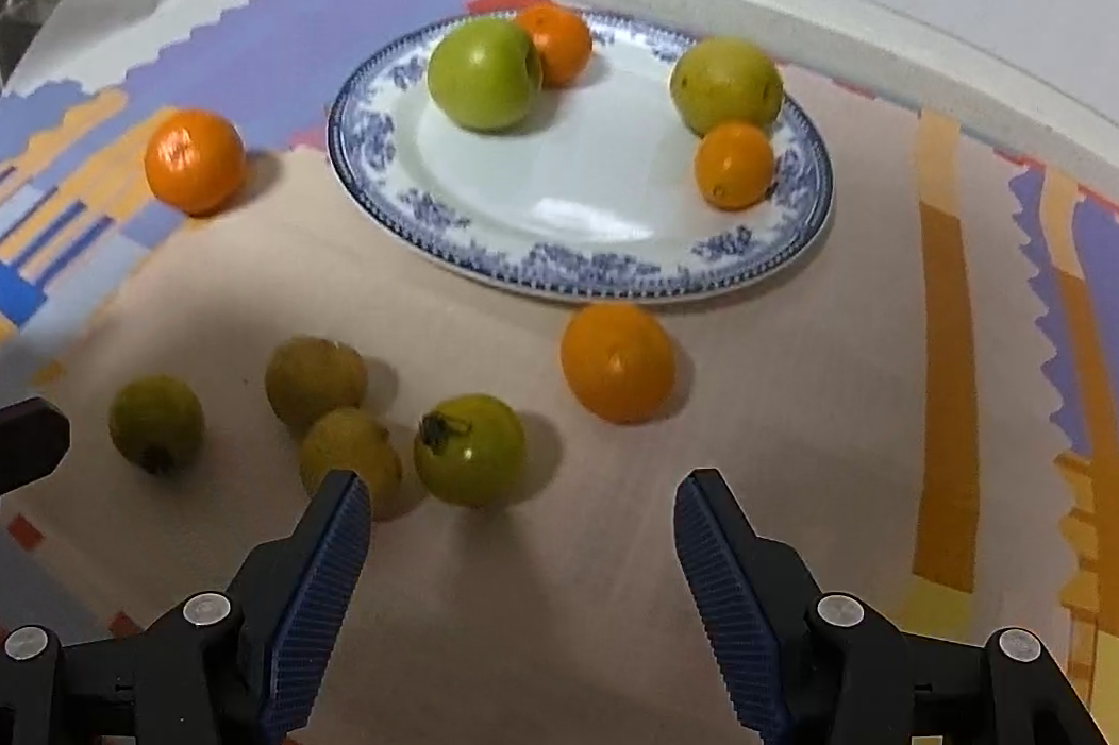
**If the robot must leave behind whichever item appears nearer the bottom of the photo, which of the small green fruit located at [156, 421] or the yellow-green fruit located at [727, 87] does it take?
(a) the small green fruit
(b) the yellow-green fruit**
b

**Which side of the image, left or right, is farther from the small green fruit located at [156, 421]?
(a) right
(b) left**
a

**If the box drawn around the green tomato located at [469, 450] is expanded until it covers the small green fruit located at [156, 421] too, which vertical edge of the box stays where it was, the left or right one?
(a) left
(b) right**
b

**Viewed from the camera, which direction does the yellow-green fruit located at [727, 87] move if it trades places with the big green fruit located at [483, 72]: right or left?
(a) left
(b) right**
a

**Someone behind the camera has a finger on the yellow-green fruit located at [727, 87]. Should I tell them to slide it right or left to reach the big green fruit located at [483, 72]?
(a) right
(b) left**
b

